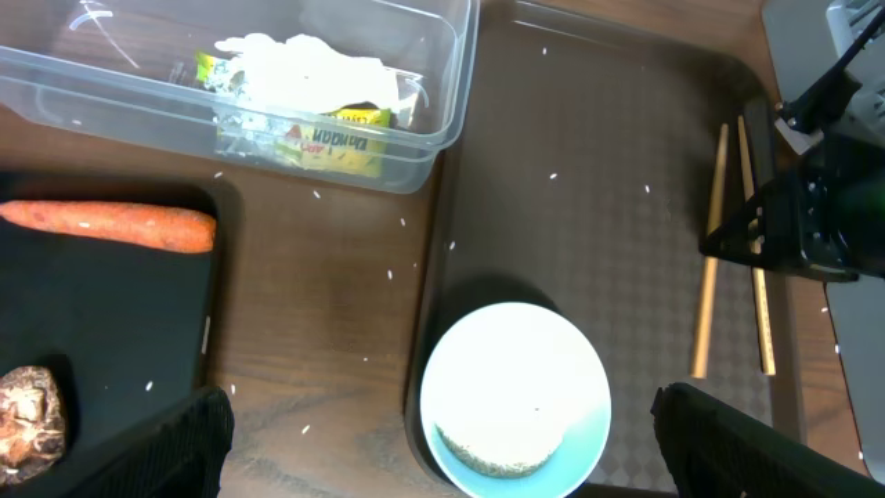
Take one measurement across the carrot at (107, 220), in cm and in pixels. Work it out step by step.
Real size ≈ 2.4 cm
Opposite edges: (105, 239), (110, 202)
Size in pixels = √((110 - 105)² + (239 - 202)²) = 37 px
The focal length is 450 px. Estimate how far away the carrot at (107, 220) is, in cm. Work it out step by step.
Distance = focal length × real size / size in pixels = 450 × 2.4 / 37 = 29.2 cm
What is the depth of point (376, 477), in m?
0.29
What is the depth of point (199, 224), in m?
0.28
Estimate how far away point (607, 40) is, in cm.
42.5
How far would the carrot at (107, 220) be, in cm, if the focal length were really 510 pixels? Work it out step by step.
Distance = focal length × real size / size in pixels = 510 × 2.4 / 37 = 33.1 cm
